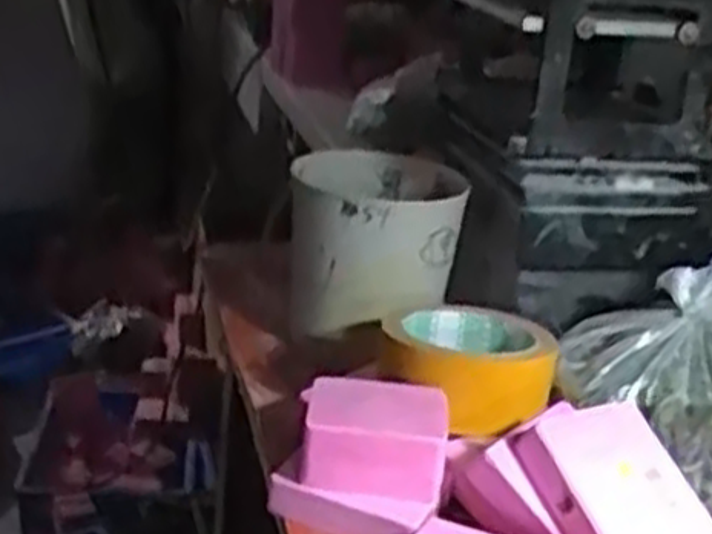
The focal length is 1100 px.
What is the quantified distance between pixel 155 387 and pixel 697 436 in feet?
4.642

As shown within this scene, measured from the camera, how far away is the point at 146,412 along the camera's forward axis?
1.796 metres

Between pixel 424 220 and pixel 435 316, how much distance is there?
7.0 centimetres

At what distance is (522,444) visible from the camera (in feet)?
1.682

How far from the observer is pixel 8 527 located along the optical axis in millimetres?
1660

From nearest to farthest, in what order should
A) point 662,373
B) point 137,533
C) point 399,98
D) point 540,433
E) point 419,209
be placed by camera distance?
point 540,433 < point 662,373 < point 419,209 < point 399,98 < point 137,533

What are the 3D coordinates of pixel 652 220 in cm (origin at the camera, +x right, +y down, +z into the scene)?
(18.4, -2.9, 68.3)

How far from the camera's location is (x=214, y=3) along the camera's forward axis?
2029 mm

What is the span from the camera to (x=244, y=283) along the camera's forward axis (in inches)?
31.91

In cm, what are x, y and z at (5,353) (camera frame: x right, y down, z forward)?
(-67.8, 16.8, 211.0)

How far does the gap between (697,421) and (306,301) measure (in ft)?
0.897

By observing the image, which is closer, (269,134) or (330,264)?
(330,264)

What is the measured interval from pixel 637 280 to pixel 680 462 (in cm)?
18.2

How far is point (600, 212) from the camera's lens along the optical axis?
678 mm

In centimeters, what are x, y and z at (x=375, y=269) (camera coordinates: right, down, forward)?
(1.2, 0.1, 67.0)

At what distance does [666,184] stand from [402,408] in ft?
0.801

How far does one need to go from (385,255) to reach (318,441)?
173mm

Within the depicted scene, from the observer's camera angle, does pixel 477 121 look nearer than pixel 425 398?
No

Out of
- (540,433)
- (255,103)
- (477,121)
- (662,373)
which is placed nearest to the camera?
(540,433)

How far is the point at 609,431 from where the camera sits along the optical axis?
1.724 feet

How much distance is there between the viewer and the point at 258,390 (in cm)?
66.0

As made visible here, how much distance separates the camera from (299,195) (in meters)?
0.717

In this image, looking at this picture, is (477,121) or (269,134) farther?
(269,134)
